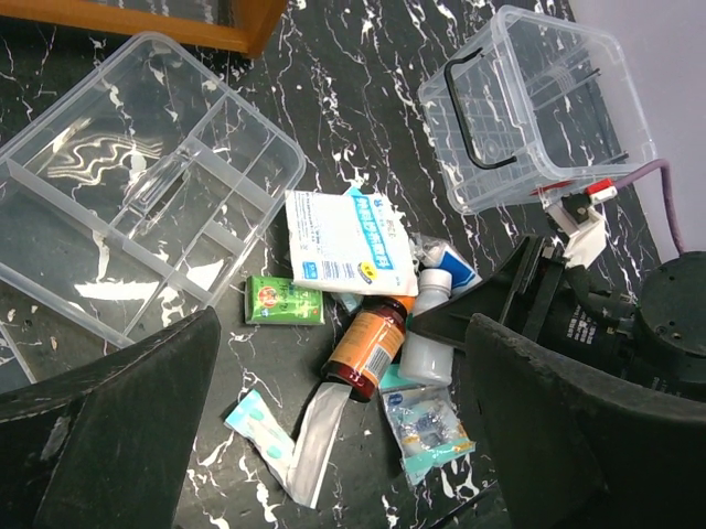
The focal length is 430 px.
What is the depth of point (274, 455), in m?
0.308
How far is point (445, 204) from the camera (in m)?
0.464
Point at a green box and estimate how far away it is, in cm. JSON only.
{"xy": [276, 302], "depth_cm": 32.4}
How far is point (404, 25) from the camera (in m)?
0.495
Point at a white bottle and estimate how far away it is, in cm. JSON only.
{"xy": [427, 358], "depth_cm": 35.4}
